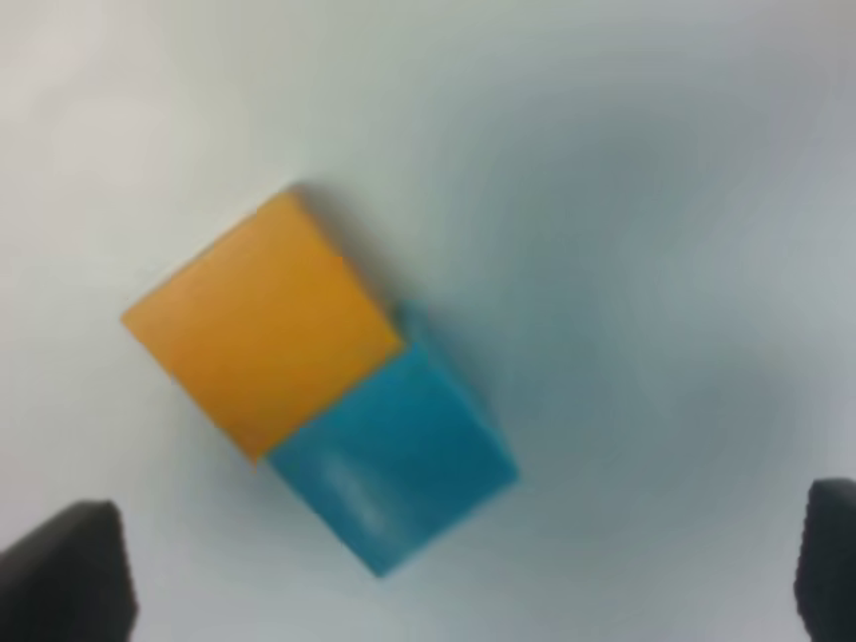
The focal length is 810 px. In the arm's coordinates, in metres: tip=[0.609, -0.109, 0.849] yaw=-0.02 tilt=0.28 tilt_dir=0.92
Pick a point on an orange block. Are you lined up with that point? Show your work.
Orange block: pixel (265, 328)
Spot straight below the gripper: (384, 406)
Gap right in the picture ≈ -0.025 m
Gap up in the picture ≈ 0.017 m
Picture right, in the arm's axes = (cos(yaw), sin(yaw)) = (cos(-0.02), sin(-0.02)) = (1.000, -0.020)
Picture up, in the arm's axes = (-sin(yaw), cos(yaw)) = (0.020, 1.000)
Move = gap right × picture right + gap up × picture up = -0.025 × (1.000, -0.020) + 0.017 × (0.020, 1.000) = (-0.025, 0.018) m
Target = tip + move = (0.609, -0.109) + (-0.025, 0.018) = (0.584, -0.091) m
Distance to move = √((-0.025)² + 0.018²) = 0.031 m
Lined up (within 0.02 m)? 0.031 ≥ 0.02, so no
